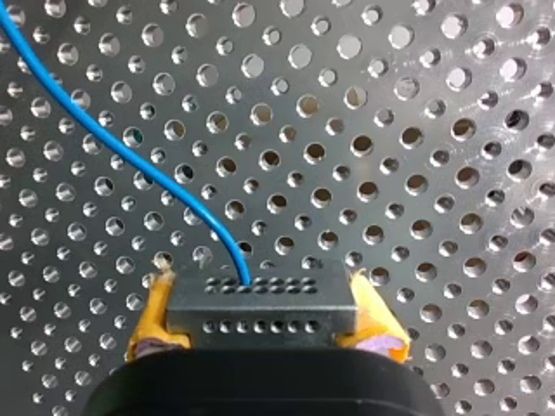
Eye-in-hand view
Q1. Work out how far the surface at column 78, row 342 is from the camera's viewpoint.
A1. 10.6 inches

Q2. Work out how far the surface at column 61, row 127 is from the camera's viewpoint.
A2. 9.4 inches

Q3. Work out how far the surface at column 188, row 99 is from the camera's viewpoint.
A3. 9.0 inches

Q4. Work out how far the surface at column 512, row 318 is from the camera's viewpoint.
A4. 9.3 inches

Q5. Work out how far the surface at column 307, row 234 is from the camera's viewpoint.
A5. 9.3 inches

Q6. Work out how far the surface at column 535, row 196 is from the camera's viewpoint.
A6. 8.7 inches

